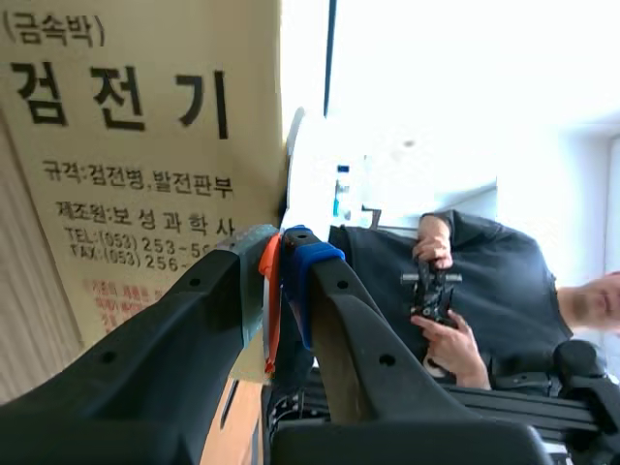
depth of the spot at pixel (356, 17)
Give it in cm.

roughly 163cm

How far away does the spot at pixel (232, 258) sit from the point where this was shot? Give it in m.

roughly 0.09m

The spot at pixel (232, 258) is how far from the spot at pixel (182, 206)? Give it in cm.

roughly 5cm

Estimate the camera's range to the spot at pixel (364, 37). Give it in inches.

roughly 69in

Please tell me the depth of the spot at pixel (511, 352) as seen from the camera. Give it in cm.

roughly 93cm

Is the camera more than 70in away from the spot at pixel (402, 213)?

yes

